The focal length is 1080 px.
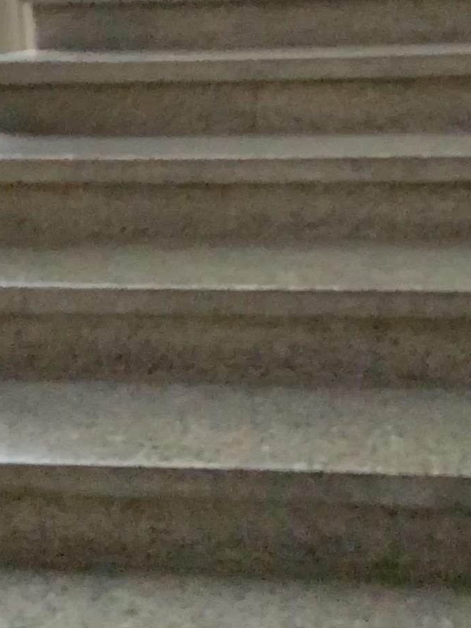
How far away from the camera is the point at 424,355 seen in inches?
64.7

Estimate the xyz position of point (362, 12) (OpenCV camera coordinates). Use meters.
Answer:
(0.29, -0.68, 2.40)

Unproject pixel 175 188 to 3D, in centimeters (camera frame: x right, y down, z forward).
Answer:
(-11, -23, 200)

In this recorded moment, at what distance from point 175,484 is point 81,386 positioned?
1.07ft

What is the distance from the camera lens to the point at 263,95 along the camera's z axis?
2.25 meters

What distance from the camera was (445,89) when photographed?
7.15 feet

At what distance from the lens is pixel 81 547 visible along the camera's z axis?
5.02 feet

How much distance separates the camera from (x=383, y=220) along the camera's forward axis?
191 cm

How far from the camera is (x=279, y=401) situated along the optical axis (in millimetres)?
1620

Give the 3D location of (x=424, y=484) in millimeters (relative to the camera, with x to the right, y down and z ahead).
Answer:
(243, 219, 1401)

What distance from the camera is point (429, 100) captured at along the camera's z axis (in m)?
2.17

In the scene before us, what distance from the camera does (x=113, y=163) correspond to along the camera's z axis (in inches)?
79.5

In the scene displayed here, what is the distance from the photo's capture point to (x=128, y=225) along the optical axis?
1980mm
